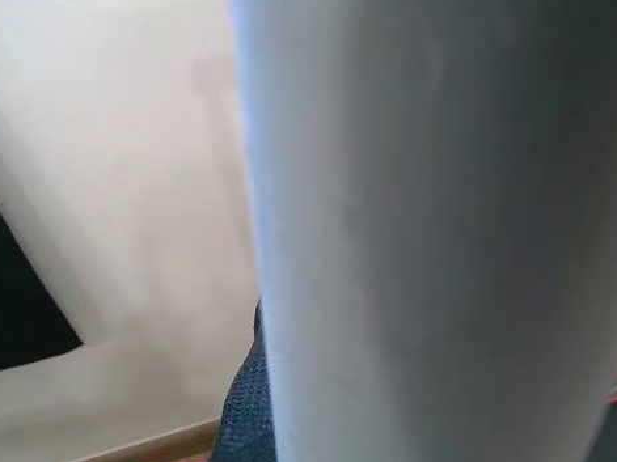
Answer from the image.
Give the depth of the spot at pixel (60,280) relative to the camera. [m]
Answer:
The spot at pixel (60,280) sits about 0.565 meters away.
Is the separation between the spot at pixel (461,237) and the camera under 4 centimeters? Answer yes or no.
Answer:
No
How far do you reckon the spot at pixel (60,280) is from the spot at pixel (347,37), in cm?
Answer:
It comes to 57.8 centimeters.
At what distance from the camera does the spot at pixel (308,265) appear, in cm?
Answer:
Around 7.4 centimeters.
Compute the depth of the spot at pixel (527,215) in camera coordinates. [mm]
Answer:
Roughly 63 millimeters from the viewpoint.
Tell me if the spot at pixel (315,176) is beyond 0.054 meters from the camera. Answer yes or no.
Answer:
Yes
